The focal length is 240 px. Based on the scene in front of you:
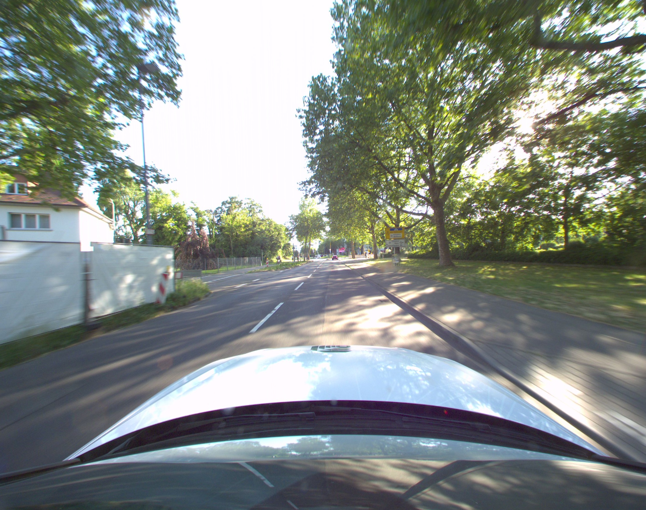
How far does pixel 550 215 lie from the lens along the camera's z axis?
21707 mm

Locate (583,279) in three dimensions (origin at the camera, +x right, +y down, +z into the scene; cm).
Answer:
(1109, 110, 1048)

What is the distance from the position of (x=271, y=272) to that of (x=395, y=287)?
53.7 ft

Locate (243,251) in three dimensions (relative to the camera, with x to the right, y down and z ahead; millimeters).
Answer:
(-19314, -417, 55233)

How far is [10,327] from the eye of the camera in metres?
4.25

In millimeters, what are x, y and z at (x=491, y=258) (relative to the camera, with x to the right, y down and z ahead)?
(16488, 479, 24325)

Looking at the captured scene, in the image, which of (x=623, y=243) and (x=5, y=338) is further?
(x=623, y=243)

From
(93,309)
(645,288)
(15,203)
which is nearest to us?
(93,309)

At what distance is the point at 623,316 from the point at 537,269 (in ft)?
42.6

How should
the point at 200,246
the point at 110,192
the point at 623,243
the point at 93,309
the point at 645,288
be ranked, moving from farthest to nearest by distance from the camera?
the point at 200,246 > the point at 623,243 > the point at 110,192 > the point at 645,288 > the point at 93,309

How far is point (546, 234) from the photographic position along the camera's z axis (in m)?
22.9

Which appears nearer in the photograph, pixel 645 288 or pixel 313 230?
pixel 645 288

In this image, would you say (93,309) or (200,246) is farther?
(200,246)

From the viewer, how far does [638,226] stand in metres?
13.6

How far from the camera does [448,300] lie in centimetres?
703

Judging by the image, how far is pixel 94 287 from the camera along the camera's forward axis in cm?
618

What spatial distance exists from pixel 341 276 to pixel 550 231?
2016cm

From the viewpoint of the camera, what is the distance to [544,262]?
1827 cm

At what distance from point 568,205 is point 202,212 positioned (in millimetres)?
59335

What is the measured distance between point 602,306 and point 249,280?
1638 centimetres

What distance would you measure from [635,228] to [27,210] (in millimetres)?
44853

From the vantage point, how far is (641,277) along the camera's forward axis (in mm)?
9460

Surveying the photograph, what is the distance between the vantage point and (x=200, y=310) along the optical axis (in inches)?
288
